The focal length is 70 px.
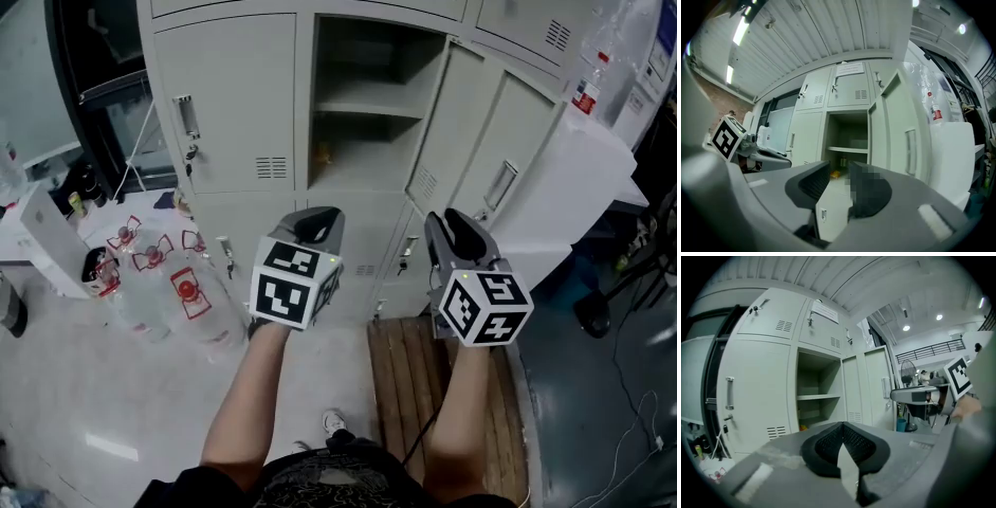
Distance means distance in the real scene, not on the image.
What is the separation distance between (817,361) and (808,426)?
1.514ft

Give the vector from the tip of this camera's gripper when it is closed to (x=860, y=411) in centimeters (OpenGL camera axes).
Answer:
(9.4, -8.3, -25.3)

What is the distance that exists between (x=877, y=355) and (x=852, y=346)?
0.260 m

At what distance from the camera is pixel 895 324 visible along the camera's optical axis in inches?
122.98

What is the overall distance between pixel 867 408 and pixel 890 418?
0.371 ft

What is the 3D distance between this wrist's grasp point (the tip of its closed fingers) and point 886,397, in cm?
26.3

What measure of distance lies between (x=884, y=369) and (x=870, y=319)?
14.167 ft

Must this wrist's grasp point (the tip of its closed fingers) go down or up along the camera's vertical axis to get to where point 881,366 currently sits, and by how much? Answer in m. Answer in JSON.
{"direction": "up", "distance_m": 0.136}

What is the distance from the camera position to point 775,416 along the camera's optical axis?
7.59 inches

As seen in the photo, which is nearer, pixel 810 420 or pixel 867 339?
pixel 810 420

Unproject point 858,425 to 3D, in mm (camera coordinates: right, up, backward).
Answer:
(24, -57, -95)

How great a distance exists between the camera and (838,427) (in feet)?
0.302

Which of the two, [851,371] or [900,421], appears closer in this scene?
[851,371]

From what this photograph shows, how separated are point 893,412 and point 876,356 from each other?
27.0 centimetres

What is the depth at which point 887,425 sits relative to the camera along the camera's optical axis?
10.96 inches

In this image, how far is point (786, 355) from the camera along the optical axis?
0.240 metres

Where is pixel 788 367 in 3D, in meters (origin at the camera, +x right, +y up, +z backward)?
(-0.197, 0.063, -0.243)

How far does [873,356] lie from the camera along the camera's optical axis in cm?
33.6

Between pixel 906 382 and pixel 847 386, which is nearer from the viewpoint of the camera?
pixel 847 386

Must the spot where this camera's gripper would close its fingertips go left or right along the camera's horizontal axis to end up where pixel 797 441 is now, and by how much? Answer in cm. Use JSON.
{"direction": "left", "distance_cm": 4.6}

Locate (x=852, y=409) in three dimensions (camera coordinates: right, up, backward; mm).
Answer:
(60, -137, -391)

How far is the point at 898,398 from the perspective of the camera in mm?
131

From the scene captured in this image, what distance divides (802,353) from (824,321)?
26.7cm

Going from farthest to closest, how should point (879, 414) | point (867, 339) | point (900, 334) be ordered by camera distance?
point (900, 334), point (867, 339), point (879, 414)

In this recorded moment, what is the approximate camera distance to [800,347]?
27.9cm

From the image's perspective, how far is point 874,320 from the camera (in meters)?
3.032

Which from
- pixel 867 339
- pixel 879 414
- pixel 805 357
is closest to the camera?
pixel 879 414
